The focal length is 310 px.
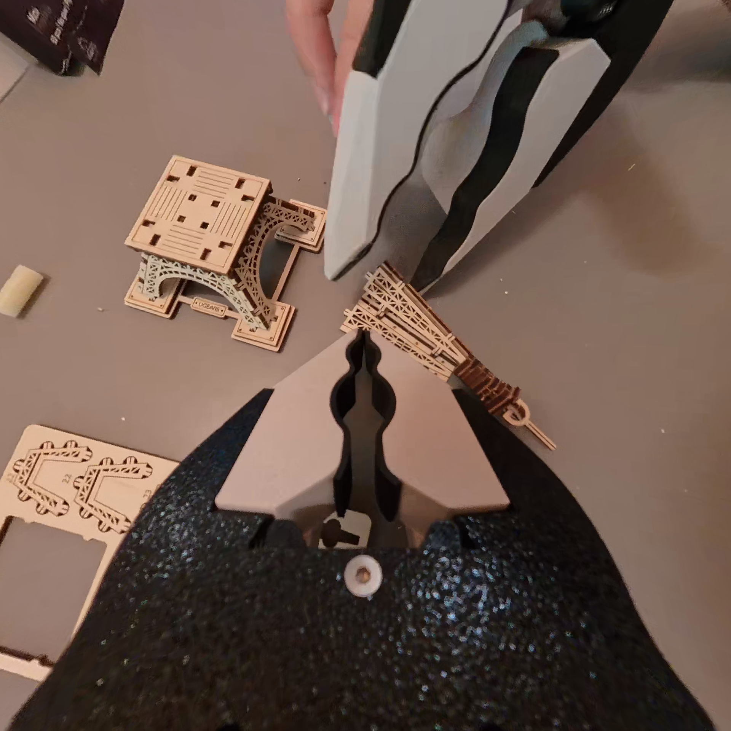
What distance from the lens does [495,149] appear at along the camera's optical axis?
11.7 centimetres

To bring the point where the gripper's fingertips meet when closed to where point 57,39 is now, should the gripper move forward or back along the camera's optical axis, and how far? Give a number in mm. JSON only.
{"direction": "forward", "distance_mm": 26}

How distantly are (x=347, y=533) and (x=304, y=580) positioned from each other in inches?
3.72

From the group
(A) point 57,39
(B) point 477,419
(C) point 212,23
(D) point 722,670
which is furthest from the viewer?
(C) point 212,23

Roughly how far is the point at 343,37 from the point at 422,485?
0.135 m

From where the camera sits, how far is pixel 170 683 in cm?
4.0

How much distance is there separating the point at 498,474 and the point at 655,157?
23.3 centimetres

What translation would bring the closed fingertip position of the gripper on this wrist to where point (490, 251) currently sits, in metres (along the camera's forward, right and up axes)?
(0.016, 0.069, 0.048)

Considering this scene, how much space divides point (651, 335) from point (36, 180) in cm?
34.7

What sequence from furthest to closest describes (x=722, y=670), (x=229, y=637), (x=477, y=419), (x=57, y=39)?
(x=57, y=39) → (x=722, y=670) → (x=477, y=419) → (x=229, y=637)

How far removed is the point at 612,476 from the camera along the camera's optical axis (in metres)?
0.142

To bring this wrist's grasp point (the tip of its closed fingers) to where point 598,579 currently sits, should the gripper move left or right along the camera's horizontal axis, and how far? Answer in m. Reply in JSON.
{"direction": "right", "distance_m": 0.041}

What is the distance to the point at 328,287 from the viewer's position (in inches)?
6.41

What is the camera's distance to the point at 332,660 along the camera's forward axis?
0.041 meters

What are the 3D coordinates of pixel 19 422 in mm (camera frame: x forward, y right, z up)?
(146, -164, -27)

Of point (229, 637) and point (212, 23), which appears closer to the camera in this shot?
point (229, 637)

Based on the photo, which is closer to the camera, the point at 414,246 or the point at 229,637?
the point at 229,637

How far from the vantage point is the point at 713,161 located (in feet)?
0.595

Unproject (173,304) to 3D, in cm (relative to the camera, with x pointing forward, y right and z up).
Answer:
(15.6, -9.8, 3.1)

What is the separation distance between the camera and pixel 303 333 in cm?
15.7

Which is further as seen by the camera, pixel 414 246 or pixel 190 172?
pixel 414 246

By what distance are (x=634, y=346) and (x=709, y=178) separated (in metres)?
0.120

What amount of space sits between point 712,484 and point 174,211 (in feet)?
0.885

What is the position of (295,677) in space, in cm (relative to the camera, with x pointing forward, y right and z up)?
(4.0, -0.9, -4.1)

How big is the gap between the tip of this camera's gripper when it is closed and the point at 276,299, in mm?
50

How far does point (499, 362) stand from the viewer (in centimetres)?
15.4

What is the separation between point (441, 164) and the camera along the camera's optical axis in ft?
0.467
